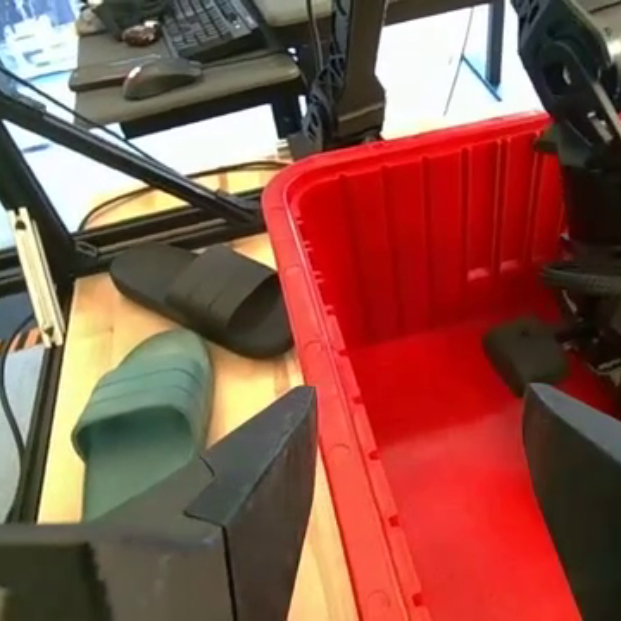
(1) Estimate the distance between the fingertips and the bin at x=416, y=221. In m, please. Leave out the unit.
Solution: 0.367
